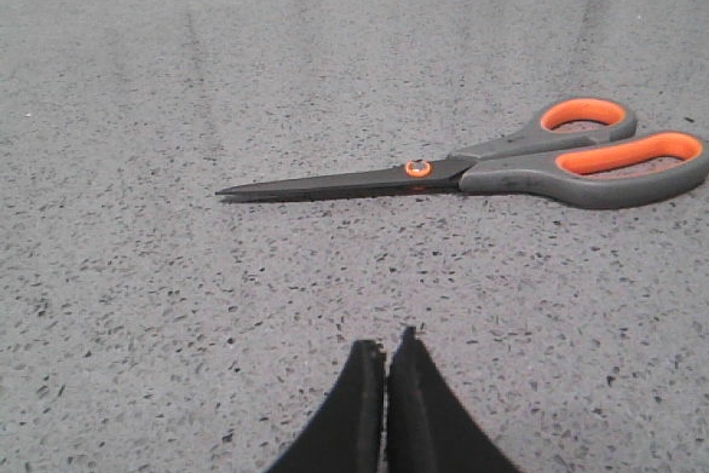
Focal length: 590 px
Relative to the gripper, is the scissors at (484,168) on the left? No.
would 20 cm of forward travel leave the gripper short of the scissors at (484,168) No.
